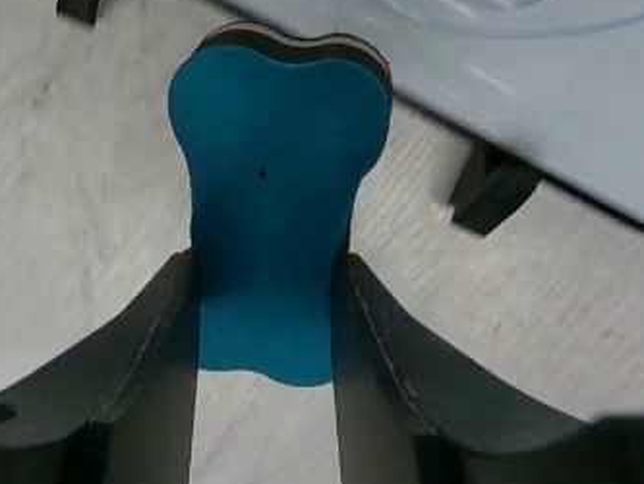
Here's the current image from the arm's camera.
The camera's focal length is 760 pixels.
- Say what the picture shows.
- Two dark gripper fingers hold a blue, bone-shaped object with a dark layer beneath it, above a pale surface beside a whitish object with black supports.
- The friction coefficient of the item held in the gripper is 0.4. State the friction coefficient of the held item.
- The held item's friction coefficient is 0.4.
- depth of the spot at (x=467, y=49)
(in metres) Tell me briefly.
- In camera coordinates, the spot at (x=467, y=49) has a depth of 0.224m.
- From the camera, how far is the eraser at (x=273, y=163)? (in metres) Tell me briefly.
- The depth of the eraser at (x=273, y=163) is 0.137m.
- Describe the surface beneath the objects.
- It is a pale, light-coloured surface with faint streaks.
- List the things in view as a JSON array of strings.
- ["blue bone-shaped object", "dark gripper fingers", "whitish object with black supports", "pale surface"]
